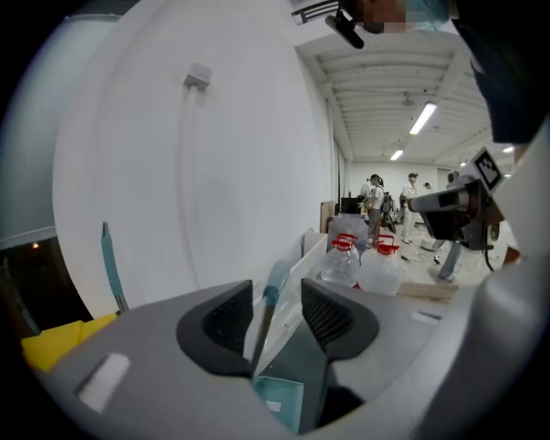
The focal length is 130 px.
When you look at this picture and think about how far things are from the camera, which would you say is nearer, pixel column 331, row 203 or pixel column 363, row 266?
Pixel column 363, row 266, by the look of it.
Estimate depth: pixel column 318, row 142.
Estimated at 1.27 m.
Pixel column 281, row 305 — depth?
I'd say 0.46 m.
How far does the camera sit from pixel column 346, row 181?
Its depth is about 4.78 m.
